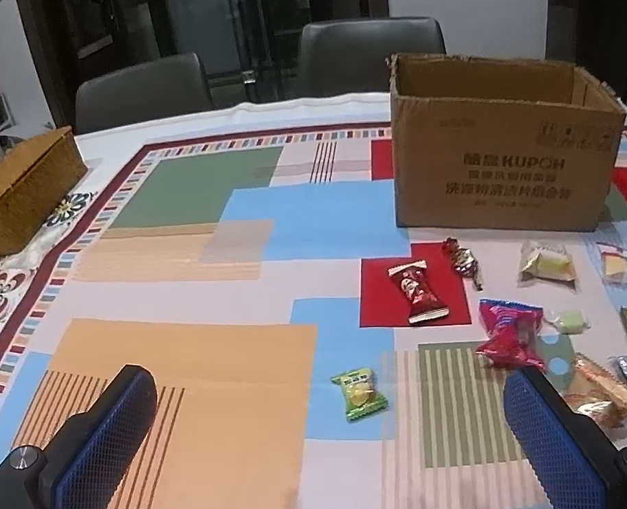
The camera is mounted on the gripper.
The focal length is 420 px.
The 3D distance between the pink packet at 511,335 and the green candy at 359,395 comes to 12.0 cm.
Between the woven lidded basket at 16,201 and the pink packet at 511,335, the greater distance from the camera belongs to the woven lidded basket.
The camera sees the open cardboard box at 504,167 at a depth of 37.3 cm.
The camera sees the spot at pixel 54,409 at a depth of 32.0 cm.
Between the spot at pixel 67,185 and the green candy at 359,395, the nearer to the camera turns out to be the green candy at 359,395.
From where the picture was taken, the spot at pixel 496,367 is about 30.3 cm away.
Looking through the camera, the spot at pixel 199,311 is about 39.6 cm away.
